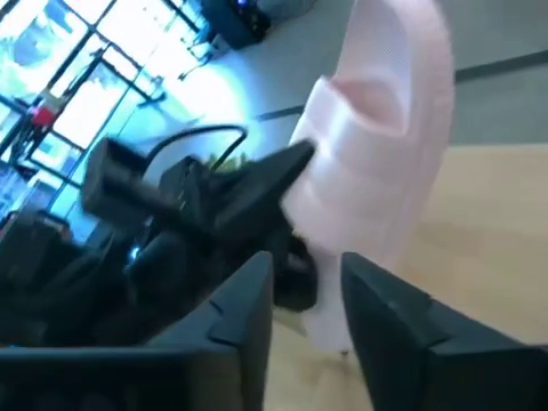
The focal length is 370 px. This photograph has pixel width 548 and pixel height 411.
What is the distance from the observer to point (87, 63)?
3.803 m

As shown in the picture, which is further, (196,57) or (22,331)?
(196,57)

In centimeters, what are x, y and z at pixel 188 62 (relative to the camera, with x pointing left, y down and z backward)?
(95.6, -161.3, -420.8)

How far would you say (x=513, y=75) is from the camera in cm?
156.5

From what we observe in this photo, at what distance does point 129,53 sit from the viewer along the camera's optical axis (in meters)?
3.922

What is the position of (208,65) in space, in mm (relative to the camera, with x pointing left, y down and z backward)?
(692, -1479, -3952)

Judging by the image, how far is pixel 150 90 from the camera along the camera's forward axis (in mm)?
4098

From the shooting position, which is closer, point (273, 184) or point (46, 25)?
point (273, 184)

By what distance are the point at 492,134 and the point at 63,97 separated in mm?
3810

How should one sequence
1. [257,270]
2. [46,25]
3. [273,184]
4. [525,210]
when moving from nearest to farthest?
1. [257,270]
2. [273,184]
3. [525,210]
4. [46,25]

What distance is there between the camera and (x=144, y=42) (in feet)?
12.929

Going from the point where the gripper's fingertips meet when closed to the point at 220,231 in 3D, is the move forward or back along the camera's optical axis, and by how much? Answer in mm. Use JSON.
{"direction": "forward", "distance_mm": 102}

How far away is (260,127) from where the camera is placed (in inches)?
104.30

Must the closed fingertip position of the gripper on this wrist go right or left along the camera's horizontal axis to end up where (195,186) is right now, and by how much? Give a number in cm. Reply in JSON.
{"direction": "left", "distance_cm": 5.8}

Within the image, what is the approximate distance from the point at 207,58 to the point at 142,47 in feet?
2.239

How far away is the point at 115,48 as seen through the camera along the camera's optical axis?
3.857 meters

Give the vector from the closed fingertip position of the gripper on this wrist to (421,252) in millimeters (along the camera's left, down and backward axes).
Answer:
(-107, 20, -189)

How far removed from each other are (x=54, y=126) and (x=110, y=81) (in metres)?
0.718

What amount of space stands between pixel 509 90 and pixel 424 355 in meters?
1.834

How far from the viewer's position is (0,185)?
363.6 centimetres

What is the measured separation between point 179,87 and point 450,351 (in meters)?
4.377

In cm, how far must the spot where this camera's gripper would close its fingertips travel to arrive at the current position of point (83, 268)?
18.7

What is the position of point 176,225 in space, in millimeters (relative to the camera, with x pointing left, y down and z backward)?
(55, 11, -211)

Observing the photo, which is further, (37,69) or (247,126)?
(37,69)

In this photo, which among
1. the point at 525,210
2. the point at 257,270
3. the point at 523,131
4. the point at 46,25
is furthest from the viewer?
the point at 46,25

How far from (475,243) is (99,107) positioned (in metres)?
4.262

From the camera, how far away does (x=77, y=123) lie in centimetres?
383.2
